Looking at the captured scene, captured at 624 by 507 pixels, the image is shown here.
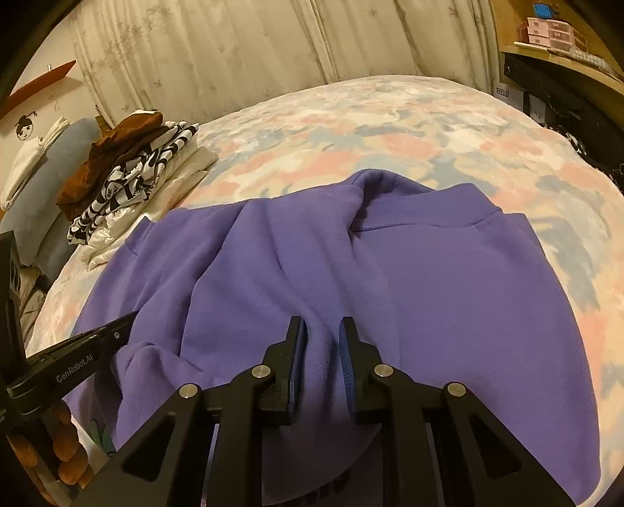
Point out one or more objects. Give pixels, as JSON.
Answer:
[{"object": "sweatshirt", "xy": [449, 296]}]

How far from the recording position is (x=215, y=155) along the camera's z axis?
1.812ft

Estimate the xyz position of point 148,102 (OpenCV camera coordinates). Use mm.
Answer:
(-1167, -1162, 1070)

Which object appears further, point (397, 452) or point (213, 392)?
point (213, 392)

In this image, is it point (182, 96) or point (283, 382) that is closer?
point (283, 382)

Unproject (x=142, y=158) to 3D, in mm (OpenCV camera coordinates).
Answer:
(-363, -230, 368)

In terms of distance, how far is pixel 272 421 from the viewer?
68 mm

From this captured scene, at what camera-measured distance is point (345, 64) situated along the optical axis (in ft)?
3.26

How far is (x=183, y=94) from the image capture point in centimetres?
108.7

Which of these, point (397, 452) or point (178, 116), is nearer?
point (397, 452)

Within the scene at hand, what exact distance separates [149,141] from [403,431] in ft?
1.95

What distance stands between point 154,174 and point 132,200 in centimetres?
6.8

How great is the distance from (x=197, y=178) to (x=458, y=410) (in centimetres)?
59.8

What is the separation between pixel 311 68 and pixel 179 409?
1527 millimetres

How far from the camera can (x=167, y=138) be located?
40.8 centimetres

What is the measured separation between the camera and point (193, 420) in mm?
57

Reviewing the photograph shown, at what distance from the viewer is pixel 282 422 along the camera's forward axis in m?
0.07

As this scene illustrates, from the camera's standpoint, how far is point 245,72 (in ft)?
3.37
